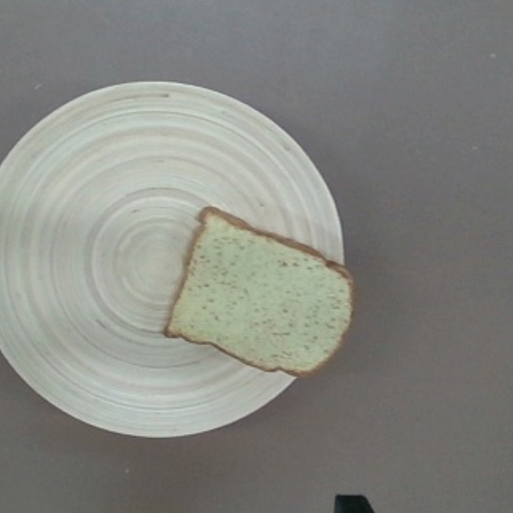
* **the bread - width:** 142 mm
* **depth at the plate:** 533 mm
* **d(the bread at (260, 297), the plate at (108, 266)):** 132 mm
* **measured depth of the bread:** 510 mm
